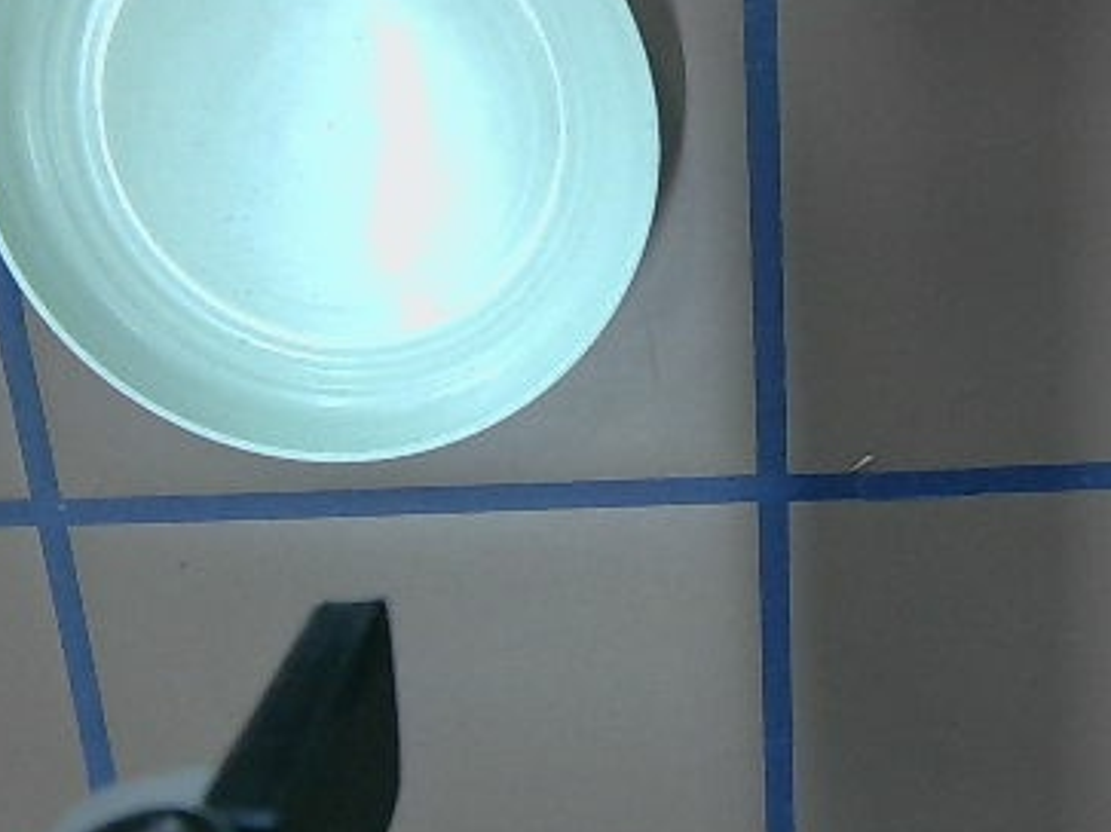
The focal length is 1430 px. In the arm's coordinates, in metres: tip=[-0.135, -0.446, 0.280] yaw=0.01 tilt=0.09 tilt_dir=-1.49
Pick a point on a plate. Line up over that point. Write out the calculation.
Plate: pixel (310, 130)
Where the gripper would land: (771, 128)
Gap right in the picture ≈ -0.137 m
Gap up in the picture ≈ 0.003 m
Picture right, in the arm's axes = (cos(yaw), sin(yaw)) = (cos(0.01), sin(0.01)) = (1.000, 0.010)
Picture up, in the arm's axes = (-sin(yaw), cos(yaw)) = (-0.010, 1.000)
Move = gap right × picture right + gap up × picture up = -0.137 × (1.000, 0.010) + 0.003 × (-0.010, 1.000) = (-0.137, 0.002) m
Target = tip + move = (-0.135, -0.446) + (-0.137, 0.002) = (-0.272, -0.444) m
Length of the move = √((-0.137)² + 0.002²) = 0.137 m
Lined up to begin with (within 0.02 m)? 0.137 ≥ 0.02, so no
